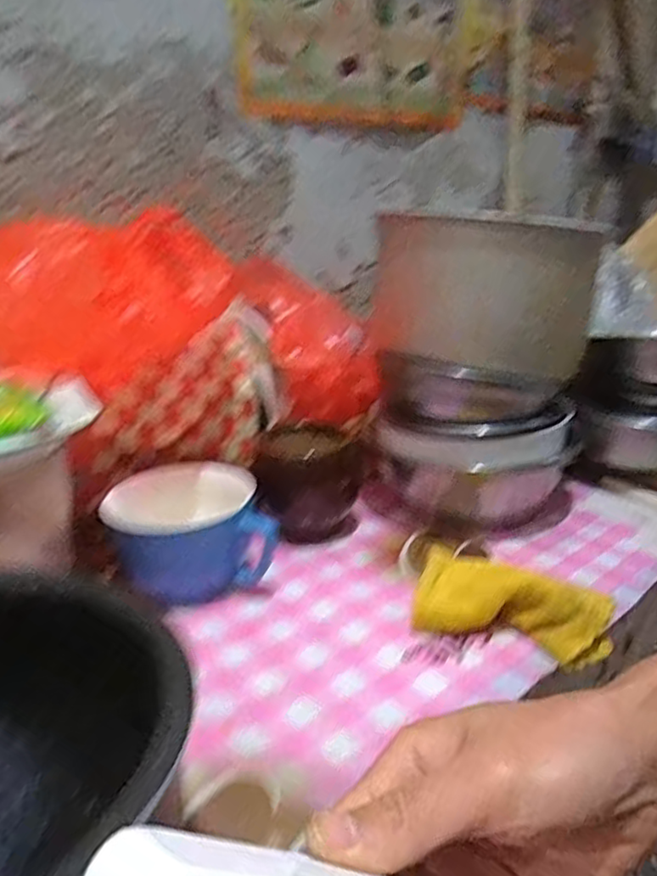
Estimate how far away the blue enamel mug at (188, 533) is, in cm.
55.5
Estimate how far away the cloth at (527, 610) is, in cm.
51.7
